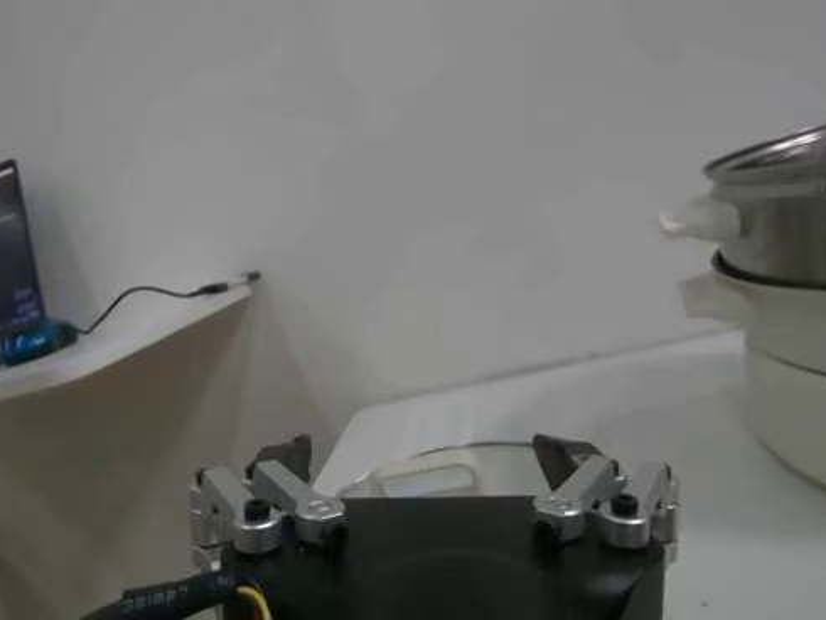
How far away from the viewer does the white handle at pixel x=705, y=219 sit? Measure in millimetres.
369 millimetres

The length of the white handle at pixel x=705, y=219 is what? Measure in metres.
0.051 metres

